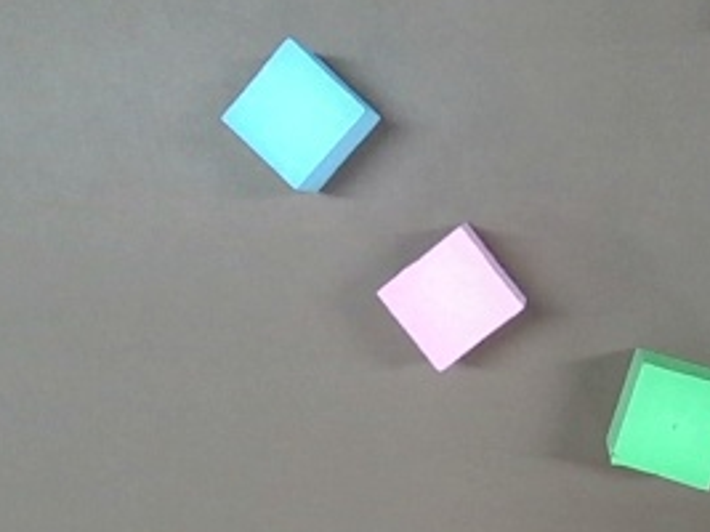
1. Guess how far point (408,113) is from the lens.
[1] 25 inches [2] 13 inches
1
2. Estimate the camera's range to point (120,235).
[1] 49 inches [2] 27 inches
2
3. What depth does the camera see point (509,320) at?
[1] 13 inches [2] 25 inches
2
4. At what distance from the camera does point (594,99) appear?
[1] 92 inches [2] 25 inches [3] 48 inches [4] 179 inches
2
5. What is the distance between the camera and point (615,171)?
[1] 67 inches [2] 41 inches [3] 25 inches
3
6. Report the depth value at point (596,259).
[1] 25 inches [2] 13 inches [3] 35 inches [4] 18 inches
1
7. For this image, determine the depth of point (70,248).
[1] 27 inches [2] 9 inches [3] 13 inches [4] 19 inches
1
